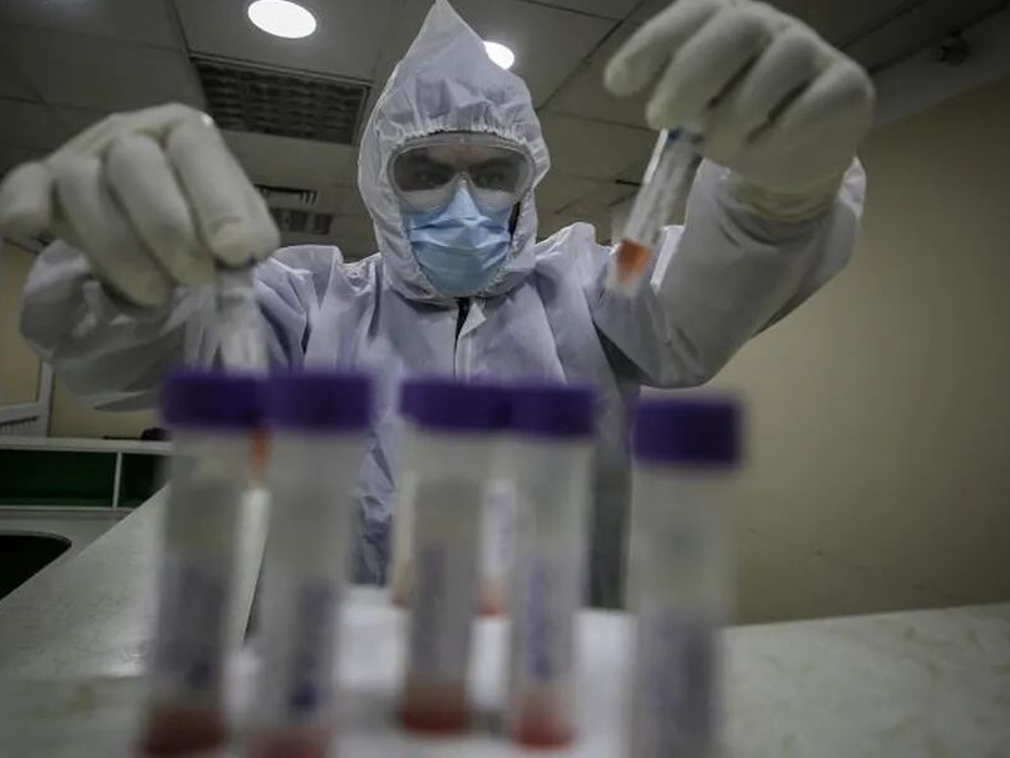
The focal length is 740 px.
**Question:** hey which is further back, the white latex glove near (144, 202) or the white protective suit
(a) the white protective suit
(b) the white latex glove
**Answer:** a

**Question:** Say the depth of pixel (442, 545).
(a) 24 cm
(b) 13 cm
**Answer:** a

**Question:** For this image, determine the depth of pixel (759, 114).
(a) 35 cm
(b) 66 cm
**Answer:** a

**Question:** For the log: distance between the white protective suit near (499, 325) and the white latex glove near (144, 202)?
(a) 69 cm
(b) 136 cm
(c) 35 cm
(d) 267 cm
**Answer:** c

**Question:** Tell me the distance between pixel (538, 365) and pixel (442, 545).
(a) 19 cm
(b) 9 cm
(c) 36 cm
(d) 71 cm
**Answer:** c

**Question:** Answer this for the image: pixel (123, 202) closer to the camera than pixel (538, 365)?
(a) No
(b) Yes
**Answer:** b

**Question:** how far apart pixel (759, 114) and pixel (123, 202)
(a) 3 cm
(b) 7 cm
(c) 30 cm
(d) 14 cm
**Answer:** c

